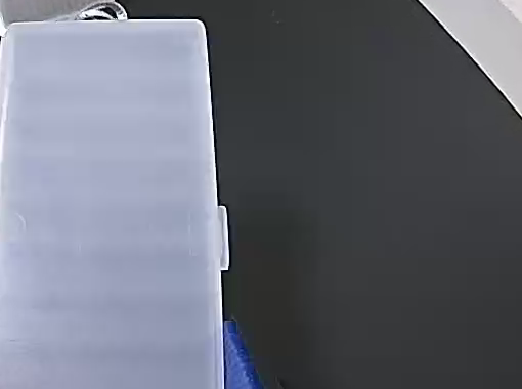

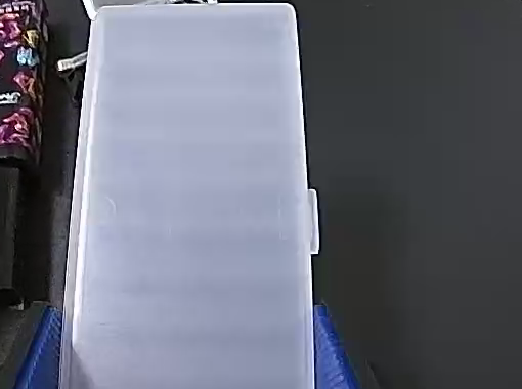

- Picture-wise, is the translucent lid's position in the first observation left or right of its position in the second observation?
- Left
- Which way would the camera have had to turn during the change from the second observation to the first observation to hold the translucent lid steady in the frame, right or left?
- Left
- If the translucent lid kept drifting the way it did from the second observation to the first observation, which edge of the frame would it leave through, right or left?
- Left
